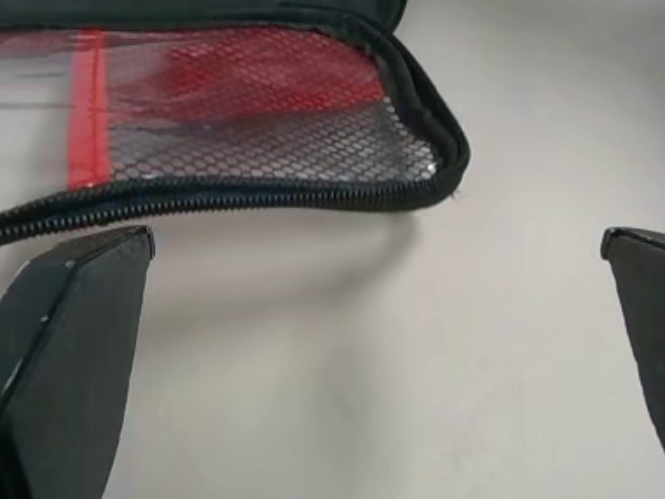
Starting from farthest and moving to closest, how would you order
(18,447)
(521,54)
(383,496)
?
(521,54) → (383,496) → (18,447)

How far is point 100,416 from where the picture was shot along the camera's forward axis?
80mm

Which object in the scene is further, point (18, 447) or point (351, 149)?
point (351, 149)

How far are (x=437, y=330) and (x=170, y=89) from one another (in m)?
0.123

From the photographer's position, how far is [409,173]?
21.4 cm

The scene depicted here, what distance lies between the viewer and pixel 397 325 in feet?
0.696

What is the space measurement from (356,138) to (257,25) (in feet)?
0.210

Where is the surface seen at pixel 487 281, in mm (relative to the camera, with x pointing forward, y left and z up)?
(220, -49, -10)

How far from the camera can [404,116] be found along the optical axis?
0.756 feet

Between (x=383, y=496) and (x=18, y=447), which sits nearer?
(x=18, y=447)

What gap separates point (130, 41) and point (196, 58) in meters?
0.029

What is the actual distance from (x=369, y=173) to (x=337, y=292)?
0.127ft

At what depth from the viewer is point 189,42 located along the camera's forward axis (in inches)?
9.80

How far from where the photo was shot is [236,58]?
0.244 meters

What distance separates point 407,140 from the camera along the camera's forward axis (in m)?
0.225

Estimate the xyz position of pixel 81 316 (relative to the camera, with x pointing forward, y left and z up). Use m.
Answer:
(0.074, 0.027, -0.007)

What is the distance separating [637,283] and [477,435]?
104 millimetres

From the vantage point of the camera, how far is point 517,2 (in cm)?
30.4

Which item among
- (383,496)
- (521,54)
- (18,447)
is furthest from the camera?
(521,54)

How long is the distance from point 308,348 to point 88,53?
14.1 cm

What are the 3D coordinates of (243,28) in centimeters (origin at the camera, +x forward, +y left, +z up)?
(25.0, 3.3, 8.3)

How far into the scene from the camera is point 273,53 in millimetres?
244
